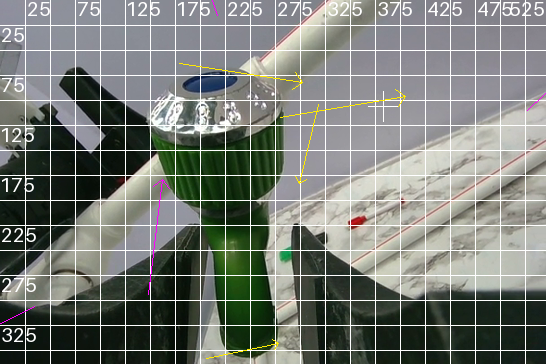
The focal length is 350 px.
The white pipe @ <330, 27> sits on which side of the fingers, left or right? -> right
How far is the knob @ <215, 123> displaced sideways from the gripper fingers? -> left: 0.6 cm
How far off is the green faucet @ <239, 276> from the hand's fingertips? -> 3.3 cm
